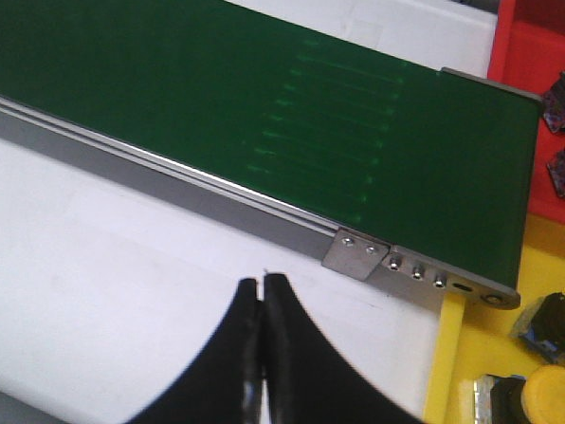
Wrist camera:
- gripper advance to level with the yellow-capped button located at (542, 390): 9.6 centimetres
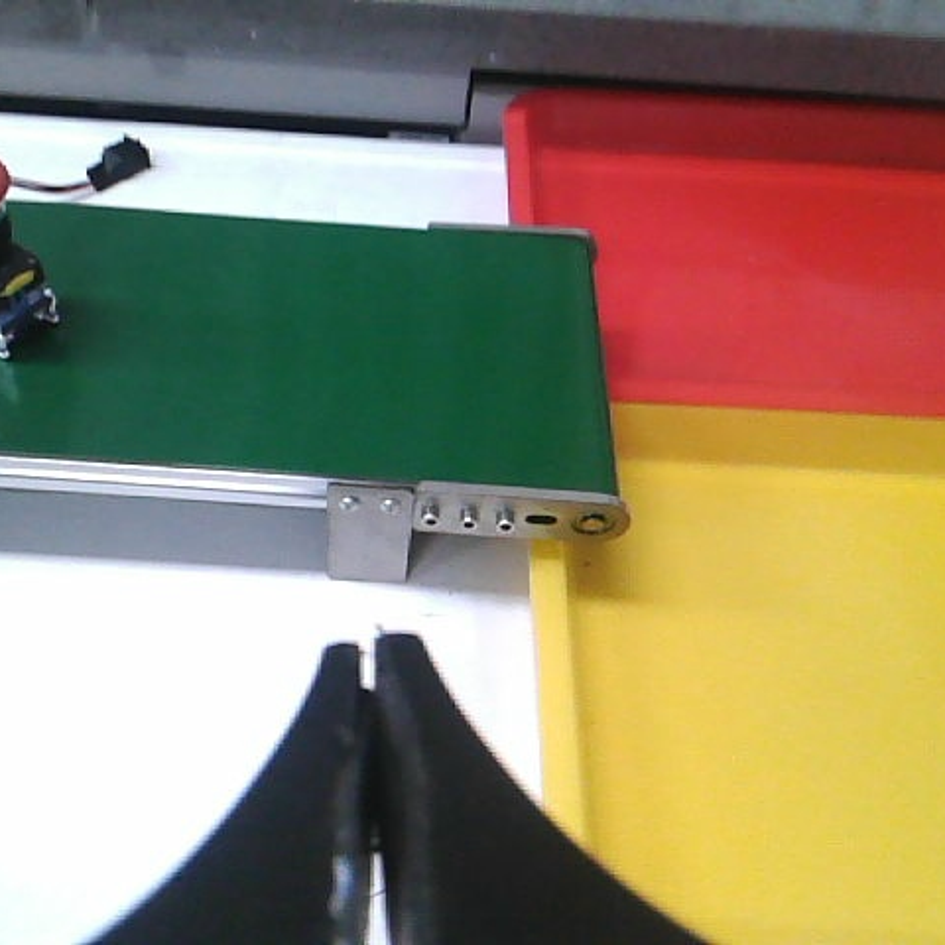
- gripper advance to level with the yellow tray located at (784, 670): 23.7 centimetres
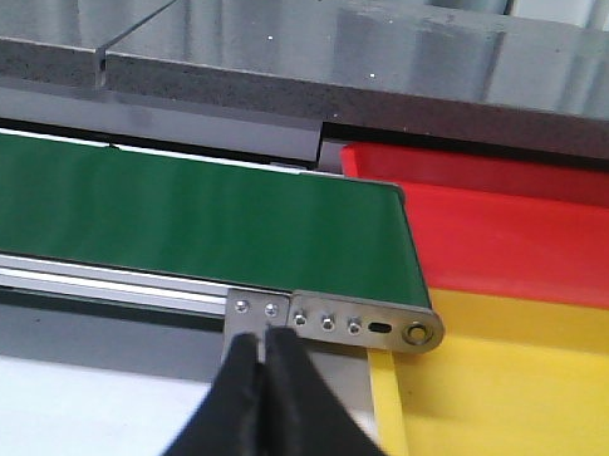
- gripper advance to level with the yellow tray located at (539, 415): 19.7 centimetres
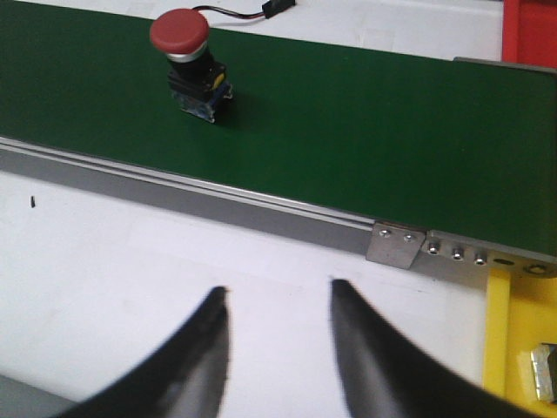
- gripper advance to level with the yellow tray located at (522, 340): 15.0 centimetres
